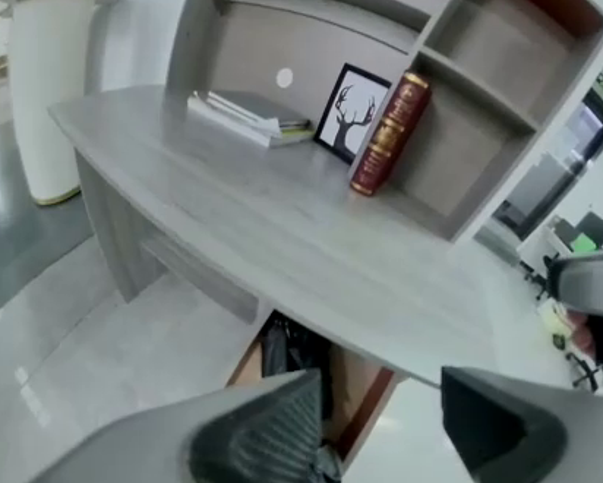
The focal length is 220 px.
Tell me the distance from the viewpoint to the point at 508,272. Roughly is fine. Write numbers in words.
Two thousand two hundred thirty-two millimetres.

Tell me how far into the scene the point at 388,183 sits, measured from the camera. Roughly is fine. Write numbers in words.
Five hundred sixty-three millimetres.

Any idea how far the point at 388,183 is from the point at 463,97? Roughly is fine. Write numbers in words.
Two hundred ninety millimetres.

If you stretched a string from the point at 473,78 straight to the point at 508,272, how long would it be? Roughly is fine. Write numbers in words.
Three thousand three hundred seventy-two millimetres.

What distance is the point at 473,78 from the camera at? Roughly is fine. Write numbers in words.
Two hundred seventy-five millimetres.

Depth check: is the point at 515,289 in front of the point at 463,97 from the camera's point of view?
No.

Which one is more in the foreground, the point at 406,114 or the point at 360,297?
The point at 360,297.

